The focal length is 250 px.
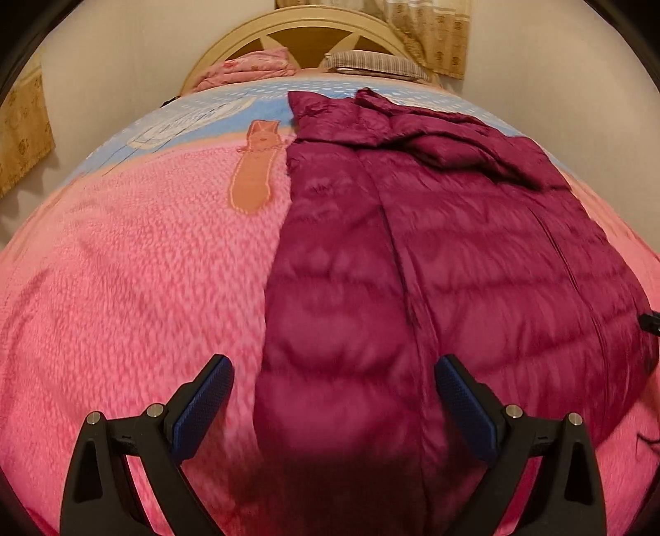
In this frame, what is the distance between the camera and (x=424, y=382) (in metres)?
0.100

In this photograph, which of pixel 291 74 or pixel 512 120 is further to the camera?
pixel 512 120

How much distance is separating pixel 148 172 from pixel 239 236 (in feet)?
0.743

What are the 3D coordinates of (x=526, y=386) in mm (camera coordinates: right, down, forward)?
(95, 50, 92)

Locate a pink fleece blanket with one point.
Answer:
[123,288]

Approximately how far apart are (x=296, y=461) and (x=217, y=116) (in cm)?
57.0

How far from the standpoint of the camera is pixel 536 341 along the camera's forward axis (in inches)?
4.08

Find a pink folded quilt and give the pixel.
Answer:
[251, 69]

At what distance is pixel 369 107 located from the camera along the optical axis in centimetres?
31.6

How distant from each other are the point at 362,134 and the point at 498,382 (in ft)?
0.815

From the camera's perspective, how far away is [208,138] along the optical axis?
316 mm

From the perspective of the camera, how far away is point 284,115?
0.372 m

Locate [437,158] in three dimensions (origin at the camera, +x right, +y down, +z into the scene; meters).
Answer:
(0.102, -0.123, 0.211)

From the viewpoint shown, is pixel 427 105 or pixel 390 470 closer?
pixel 390 470

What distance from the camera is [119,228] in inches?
7.20

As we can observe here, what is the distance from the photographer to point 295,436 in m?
0.086

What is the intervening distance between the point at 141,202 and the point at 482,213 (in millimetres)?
326

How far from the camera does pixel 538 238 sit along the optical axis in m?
0.156

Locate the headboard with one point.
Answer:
[313,32]

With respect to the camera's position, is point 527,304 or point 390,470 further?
point 527,304
